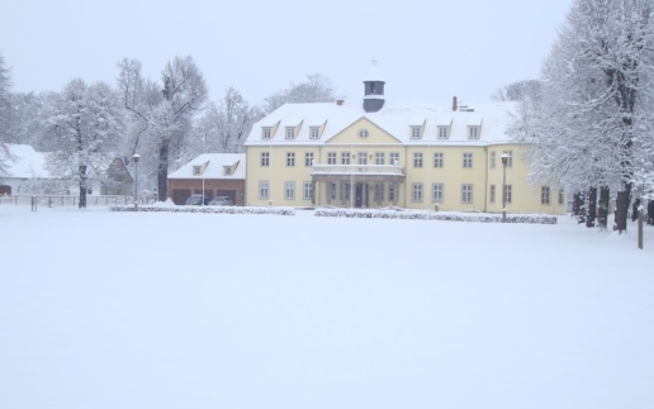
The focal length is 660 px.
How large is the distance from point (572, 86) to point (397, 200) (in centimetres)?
2463

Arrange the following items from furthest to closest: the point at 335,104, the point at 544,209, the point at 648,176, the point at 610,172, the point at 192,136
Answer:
the point at 192,136 → the point at 335,104 → the point at 544,209 → the point at 610,172 → the point at 648,176

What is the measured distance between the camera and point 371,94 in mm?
55086

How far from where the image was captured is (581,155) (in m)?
27.6

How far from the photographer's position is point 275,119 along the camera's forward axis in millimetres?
55787

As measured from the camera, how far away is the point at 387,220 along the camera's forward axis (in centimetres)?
3809

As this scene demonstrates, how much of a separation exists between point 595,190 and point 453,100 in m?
21.5

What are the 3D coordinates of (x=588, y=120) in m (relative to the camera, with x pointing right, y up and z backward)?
(10.88, 3.48, -27.25)

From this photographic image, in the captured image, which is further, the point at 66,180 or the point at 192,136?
the point at 192,136

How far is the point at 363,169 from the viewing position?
169 ft

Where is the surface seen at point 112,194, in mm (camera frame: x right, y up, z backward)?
(-21283, 1009, -66131)

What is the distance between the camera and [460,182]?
5064cm

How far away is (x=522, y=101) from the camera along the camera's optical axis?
44.2m

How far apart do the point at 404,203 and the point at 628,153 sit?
83.9 ft

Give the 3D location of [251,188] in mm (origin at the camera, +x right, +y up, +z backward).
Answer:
(-6258, 1372, -55183)

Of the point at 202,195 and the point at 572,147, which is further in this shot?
the point at 202,195

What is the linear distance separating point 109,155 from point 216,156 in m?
11.6

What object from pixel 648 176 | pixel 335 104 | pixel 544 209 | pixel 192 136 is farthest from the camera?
pixel 192 136

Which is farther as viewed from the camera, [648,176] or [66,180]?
[66,180]

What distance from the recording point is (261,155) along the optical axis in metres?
55.0

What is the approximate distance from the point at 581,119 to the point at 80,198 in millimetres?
36316

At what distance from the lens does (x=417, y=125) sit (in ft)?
171

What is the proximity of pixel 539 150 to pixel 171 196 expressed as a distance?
118 feet
